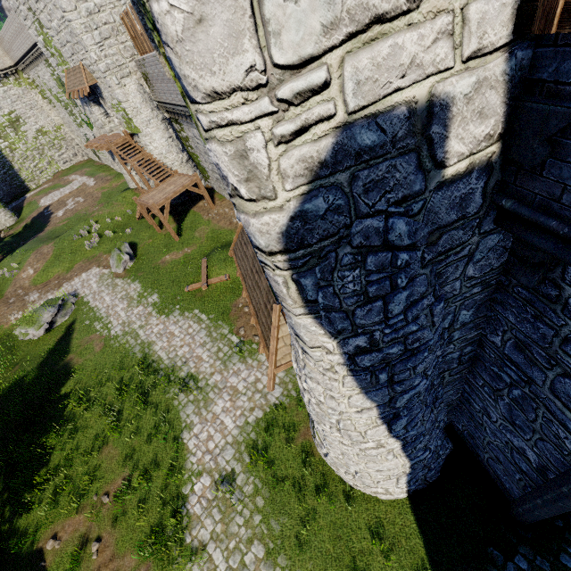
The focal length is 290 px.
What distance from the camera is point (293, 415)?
10.7 m

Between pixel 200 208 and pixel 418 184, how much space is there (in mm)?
23293

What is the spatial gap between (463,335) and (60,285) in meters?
27.7

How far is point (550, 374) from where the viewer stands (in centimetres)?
436

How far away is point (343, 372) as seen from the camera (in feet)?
14.8

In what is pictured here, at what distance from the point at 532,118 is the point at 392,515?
974cm

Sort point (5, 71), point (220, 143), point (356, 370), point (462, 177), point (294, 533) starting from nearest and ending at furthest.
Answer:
point (220, 143) → point (462, 177) → point (356, 370) → point (294, 533) → point (5, 71)

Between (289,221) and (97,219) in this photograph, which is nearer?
(289,221)

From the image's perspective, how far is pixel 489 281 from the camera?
4.44 meters

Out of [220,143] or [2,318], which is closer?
[220,143]

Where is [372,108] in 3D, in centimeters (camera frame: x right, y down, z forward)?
(68, -139, 224)

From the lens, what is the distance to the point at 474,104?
2498 millimetres

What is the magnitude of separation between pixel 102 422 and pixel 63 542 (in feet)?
13.4

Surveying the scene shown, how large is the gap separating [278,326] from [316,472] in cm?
575

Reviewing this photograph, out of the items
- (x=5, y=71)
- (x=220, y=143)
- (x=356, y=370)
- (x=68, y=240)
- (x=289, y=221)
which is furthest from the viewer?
(x=5, y=71)

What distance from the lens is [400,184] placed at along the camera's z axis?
9.10ft

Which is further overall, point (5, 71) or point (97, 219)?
point (5, 71)

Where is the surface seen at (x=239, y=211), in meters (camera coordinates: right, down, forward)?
(-0.45, -0.72, 2.79)

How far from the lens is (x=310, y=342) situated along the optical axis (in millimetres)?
4109

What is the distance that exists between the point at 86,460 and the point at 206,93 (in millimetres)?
15286

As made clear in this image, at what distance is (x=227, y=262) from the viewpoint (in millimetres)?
17781

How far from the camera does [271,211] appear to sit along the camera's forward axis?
257 centimetres

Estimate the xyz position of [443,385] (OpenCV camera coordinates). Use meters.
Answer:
(3.75, 2.37, 6.75)
